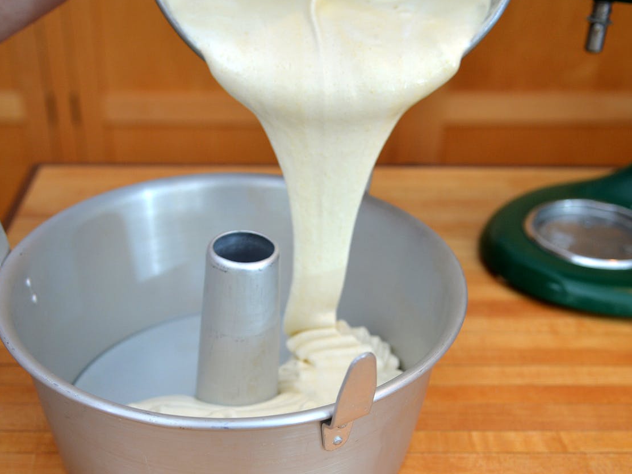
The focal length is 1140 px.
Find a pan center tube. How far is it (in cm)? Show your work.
Position in the image: (240, 321)
Edge pixels: (235, 403), (245, 231)
Span in the image = √((245 − 235)² + (403 − 231)²) = 172 px
Physical span ≈ 9.3 cm
Depth = focal length × physical span / span in the image = 1140 × 9.3 / 172 = 61.6 cm
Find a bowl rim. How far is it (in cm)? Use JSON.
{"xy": [203, 422], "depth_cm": 48.7}
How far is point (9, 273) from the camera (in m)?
0.59
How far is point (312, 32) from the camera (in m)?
0.57
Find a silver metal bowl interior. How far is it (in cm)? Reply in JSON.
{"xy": [164, 280], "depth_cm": 72.1}
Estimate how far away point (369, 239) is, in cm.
68.5
